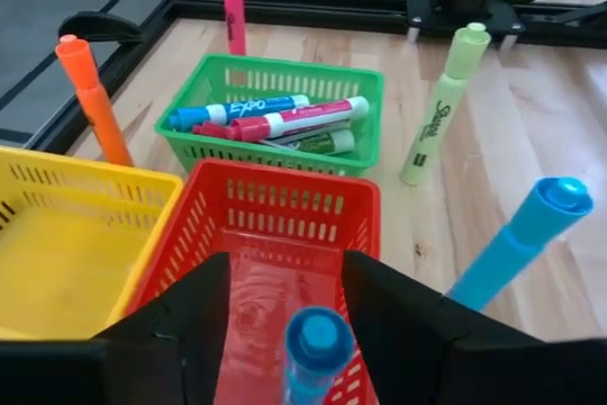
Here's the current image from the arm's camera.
The red bin near column 300, row 197 sits, compared with the yellow bin near column 7, row 248, to the right in the photo.
the on-screen vertical direction for getting the blue marker near column 316, row 336 to the red bin near column 300, row 197 is up
The side of the image the yellow bin near column 7, row 248 must move toward to reach the blue marker near column 316, row 336 is the right.
